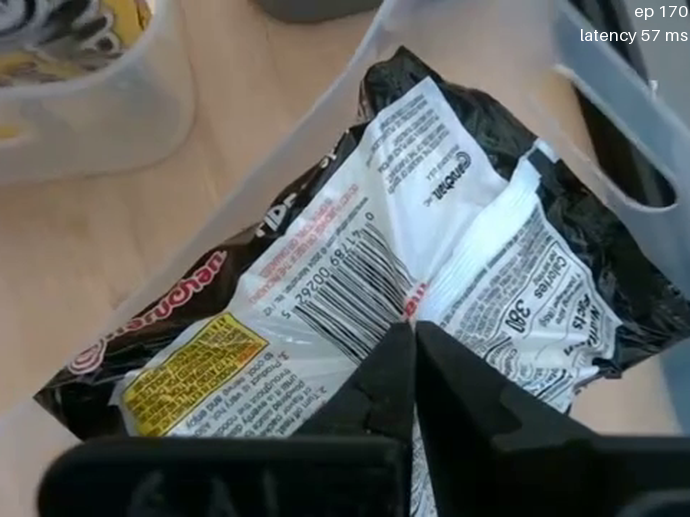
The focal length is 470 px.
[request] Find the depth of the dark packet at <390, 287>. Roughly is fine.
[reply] 12 centimeters.
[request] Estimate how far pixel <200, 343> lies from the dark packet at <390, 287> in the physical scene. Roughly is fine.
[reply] 5 centimeters.
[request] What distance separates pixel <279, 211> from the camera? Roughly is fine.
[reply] 12 centimeters.
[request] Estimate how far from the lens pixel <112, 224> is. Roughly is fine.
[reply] 16 centimeters.
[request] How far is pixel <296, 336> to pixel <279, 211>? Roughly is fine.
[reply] 3 centimeters.
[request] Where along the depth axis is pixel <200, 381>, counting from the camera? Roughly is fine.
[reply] 11 centimeters.
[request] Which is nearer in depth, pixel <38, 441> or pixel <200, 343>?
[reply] Pixel <200, 343>.
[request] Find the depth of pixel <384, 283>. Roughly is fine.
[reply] 12 centimeters.
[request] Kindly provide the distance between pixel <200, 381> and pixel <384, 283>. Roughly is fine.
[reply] 5 centimeters.
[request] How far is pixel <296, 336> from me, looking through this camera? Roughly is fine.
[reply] 11 centimeters.
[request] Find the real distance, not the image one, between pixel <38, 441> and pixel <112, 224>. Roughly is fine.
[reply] 8 centimeters.
